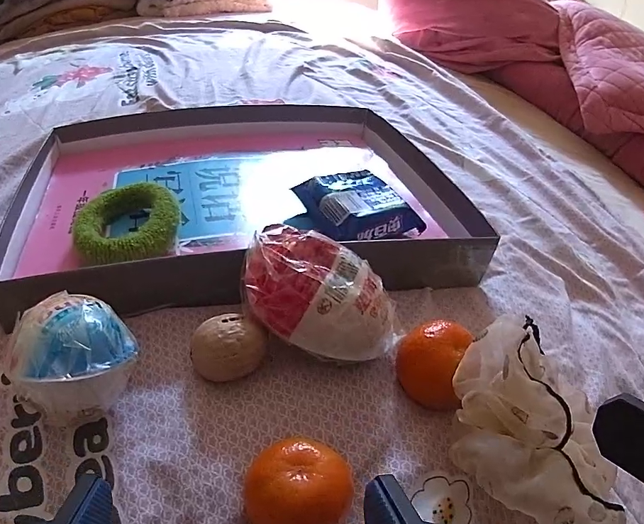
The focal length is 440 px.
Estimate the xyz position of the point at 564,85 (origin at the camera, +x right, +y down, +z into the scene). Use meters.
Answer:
(0.472, -0.362, 0.704)

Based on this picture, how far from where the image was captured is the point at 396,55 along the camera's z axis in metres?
0.71

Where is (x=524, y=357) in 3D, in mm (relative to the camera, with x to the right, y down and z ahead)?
(80, 32, 156)

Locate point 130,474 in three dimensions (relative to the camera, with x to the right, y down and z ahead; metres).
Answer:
(-0.072, 0.079, 0.140)

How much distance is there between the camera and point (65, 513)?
0.07 m

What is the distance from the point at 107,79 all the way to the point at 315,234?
483mm

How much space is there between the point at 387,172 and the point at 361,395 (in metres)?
0.23

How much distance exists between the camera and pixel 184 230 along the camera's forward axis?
26.9 cm

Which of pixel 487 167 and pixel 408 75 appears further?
pixel 408 75

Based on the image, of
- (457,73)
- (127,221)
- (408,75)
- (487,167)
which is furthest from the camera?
(457,73)

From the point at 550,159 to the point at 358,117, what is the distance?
28.0cm

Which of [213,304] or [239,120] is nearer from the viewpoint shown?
[213,304]

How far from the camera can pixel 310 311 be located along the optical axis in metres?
0.18

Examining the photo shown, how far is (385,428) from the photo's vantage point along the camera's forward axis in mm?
179

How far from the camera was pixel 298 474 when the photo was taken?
0.13 meters

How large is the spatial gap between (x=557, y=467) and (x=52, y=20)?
1.38 m

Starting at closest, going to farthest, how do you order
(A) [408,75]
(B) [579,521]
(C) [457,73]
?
(B) [579,521] < (A) [408,75] < (C) [457,73]

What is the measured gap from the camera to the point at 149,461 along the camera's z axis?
146 mm

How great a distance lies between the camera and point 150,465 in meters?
0.14

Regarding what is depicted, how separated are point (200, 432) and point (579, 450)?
0.517 ft

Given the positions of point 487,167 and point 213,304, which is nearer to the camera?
point 213,304

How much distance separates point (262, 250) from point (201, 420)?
0.251ft

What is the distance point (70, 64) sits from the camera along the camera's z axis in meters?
0.57
